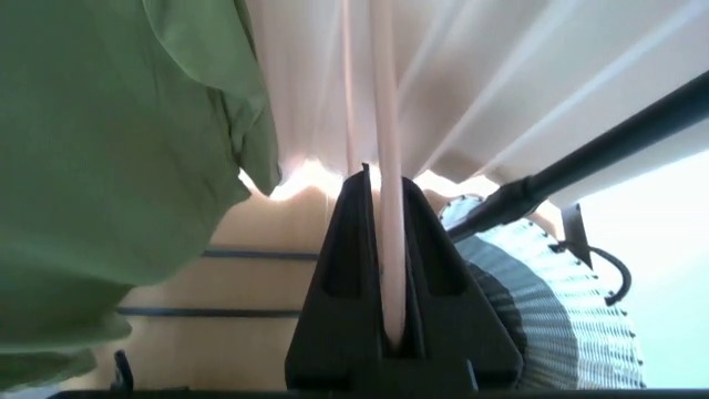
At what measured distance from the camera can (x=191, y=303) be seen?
936mm

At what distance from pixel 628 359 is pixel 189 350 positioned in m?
0.954

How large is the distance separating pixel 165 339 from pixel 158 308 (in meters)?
0.080

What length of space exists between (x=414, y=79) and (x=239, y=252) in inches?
25.26

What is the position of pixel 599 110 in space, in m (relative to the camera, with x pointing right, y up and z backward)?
(0.541, 0.195, -0.776)

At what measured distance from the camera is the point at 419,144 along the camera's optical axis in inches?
40.80

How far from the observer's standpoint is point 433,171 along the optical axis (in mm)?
1173

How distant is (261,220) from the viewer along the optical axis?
1040 millimetres

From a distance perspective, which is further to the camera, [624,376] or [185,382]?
[185,382]

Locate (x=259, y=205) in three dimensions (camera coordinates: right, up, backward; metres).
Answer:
(-0.266, -0.017, -1.050)

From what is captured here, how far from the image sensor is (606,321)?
68.5cm

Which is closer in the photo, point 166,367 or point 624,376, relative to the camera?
point 624,376

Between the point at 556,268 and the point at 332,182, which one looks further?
the point at 332,182

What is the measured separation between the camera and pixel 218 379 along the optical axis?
908 millimetres

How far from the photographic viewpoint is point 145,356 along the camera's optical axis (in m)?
0.891

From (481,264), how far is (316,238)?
18.27 inches

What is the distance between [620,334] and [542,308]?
0.188 metres

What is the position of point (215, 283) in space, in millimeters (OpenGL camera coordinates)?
(-364, -224, -963)

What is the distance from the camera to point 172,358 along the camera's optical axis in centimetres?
90.0

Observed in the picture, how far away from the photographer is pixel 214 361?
92.0 cm

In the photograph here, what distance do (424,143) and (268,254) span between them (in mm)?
543
